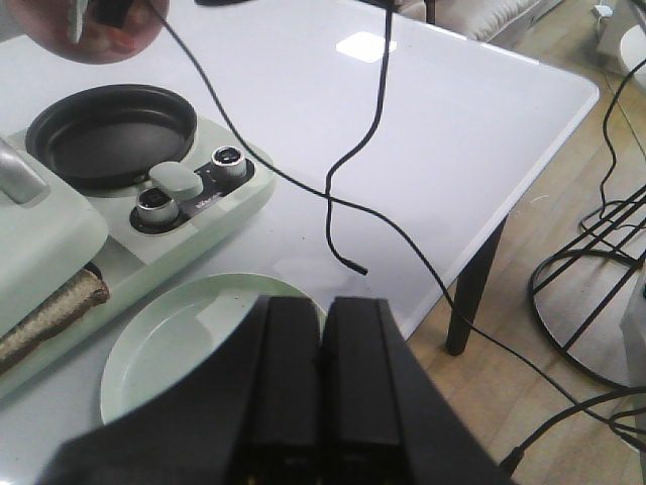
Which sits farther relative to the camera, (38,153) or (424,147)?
(424,147)

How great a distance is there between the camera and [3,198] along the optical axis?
0.360 m

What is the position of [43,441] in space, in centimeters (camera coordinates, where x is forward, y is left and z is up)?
(36.7, 20.6, -16.3)

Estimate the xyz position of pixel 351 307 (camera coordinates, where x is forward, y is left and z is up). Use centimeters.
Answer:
(10.6, -0.6, -1.9)

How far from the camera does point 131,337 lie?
41.0 centimetres

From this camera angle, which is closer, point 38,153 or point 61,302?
point 61,302

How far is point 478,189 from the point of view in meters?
0.585

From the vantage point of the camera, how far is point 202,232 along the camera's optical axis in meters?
0.445

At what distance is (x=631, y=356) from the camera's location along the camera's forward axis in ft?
1.649

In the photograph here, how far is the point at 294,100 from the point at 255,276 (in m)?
0.341

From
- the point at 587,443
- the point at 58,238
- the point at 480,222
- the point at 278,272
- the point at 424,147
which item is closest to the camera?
the point at 58,238

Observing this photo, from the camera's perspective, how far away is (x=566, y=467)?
1112 millimetres

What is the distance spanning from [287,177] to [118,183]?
187 mm

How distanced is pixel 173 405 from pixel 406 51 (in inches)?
32.74

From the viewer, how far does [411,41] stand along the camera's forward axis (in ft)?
2.797

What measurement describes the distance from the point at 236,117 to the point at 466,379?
0.927 meters

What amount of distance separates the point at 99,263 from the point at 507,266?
1.352 meters

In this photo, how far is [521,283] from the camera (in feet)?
4.867

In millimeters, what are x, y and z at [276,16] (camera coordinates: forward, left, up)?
(906, 87, 370)

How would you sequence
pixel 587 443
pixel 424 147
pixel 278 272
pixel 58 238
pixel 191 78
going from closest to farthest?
pixel 58 238 < pixel 278 272 < pixel 424 147 < pixel 191 78 < pixel 587 443

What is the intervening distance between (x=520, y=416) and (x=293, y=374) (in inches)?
50.53

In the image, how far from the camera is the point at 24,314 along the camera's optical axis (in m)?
0.336

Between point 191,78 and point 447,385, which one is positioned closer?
point 191,78
